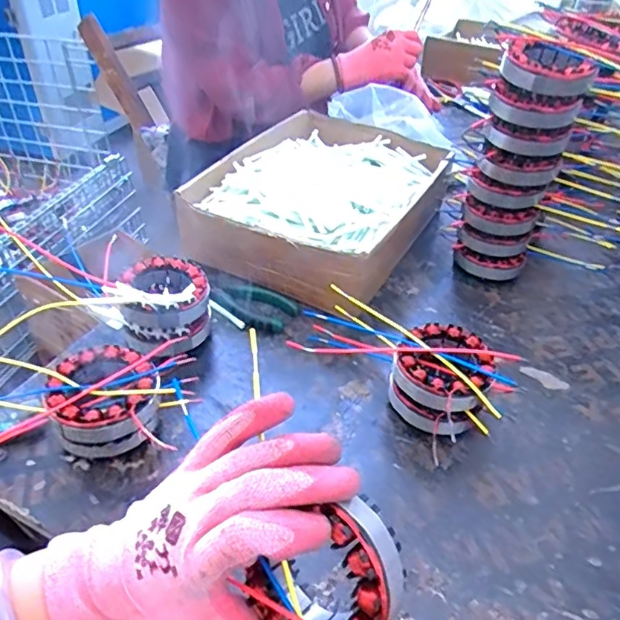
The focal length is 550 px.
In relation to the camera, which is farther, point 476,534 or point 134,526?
point 476,534

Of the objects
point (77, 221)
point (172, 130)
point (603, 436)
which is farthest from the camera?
point (77, 221)

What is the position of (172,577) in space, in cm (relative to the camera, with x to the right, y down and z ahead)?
(-6.7, 13.0, 26.5)

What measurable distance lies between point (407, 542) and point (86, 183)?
1118mm

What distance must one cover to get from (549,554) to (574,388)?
7.44 inches

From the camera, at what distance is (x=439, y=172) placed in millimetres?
687

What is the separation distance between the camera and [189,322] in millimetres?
520

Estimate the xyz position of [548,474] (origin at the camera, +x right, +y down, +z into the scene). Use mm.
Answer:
(201, 139, 462)

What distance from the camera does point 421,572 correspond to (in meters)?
0.39

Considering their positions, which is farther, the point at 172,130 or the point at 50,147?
the point at 50,147

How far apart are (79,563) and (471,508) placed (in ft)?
0.95

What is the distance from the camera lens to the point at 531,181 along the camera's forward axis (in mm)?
583

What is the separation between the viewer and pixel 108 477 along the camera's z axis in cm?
45.0

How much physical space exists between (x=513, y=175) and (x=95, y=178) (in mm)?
1005

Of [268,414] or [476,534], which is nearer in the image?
[268,414]

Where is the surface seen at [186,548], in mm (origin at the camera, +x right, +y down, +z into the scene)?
(-59, 113, 260)

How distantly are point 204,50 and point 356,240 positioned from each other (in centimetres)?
51.2

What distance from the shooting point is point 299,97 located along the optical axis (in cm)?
91.4

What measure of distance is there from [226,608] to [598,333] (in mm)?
503

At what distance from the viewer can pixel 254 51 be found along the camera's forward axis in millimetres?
892

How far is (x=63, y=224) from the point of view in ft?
4.07

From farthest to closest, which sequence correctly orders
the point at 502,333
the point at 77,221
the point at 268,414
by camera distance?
the point at 77,221 → the point at 502,333 → the point at 268,414

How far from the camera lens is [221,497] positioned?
26.3cm
